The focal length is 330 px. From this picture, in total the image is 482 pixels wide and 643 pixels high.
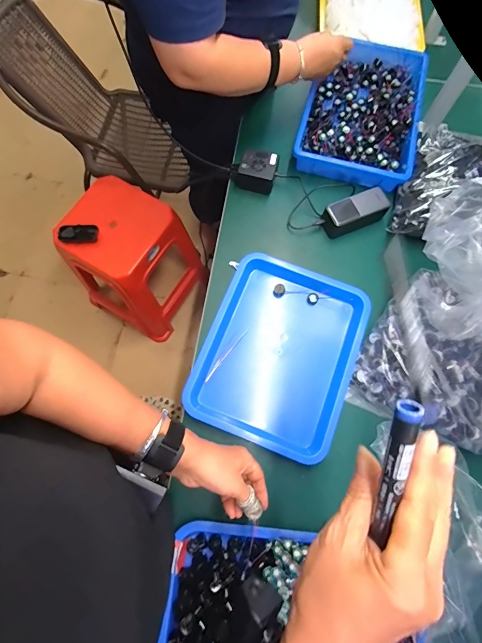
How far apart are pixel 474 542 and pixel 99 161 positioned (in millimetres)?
1494

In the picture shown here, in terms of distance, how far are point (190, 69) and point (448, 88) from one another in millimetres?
543

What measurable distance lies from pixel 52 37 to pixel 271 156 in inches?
38.06

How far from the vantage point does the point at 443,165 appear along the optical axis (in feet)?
2.039

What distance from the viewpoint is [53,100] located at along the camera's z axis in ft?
3.612

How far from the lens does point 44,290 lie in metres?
1.433

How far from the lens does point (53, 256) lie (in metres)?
1.476

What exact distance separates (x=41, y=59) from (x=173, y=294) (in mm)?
852

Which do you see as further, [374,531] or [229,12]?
[229,12]

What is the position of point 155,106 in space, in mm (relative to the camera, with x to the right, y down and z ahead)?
(-212, -533, 807)

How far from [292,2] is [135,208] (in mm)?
635

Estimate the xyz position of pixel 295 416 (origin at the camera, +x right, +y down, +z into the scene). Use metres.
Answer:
(0.101, 0.178, 0.608)

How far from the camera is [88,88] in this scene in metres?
1.209

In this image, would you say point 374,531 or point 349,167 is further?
point 349,167

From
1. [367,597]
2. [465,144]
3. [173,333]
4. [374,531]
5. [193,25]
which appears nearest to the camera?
[367,597]

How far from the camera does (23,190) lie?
164.6 cm

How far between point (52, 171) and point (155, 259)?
1062 mm

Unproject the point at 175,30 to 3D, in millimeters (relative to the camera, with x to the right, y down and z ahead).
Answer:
(-105, -469, 526)

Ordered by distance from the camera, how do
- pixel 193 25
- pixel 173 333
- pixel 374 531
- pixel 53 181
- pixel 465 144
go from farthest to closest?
1. pixel 53 181
2. pixel 173 333
3. pixel 465 144
4. pixel 193 25
5. pixel 374 531

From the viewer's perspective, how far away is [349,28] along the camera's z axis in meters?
0.886

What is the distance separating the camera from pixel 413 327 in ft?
0.801

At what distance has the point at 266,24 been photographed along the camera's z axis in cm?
63.6
